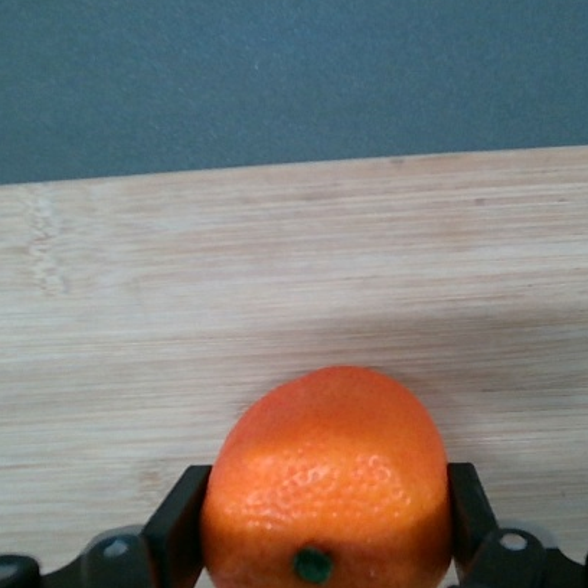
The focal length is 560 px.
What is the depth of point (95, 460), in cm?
18.4
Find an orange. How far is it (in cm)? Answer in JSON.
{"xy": [326, 515], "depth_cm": 12.4}
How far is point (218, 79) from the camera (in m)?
0.17
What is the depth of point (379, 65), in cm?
17.3
